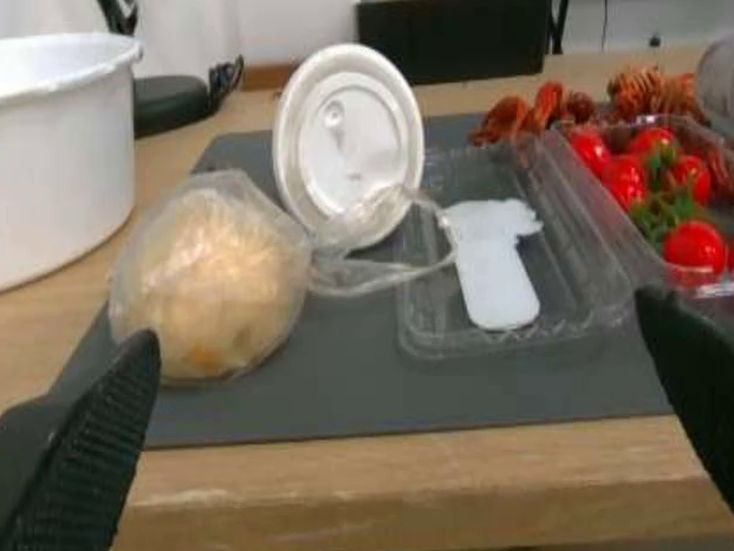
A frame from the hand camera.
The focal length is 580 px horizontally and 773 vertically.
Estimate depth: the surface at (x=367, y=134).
approx. 33.3 centimetres
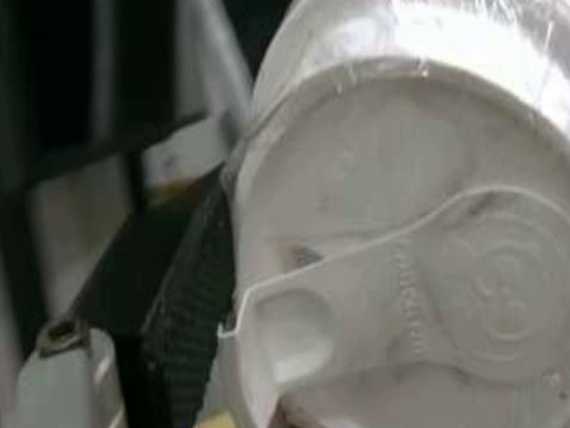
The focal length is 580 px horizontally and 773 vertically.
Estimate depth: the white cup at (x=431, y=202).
approx. 10.5 centimetres
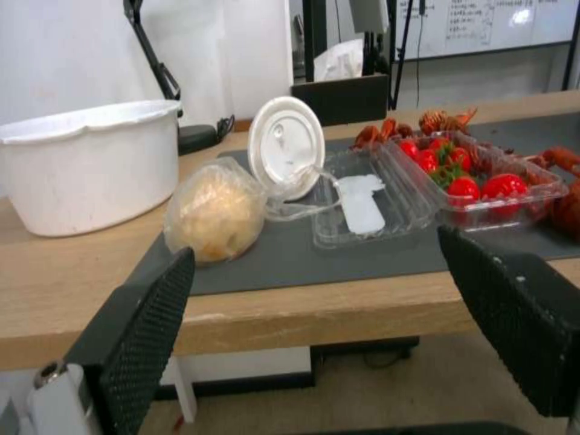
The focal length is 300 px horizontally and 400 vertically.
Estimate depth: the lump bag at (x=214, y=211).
approx. 24.8 centimetres
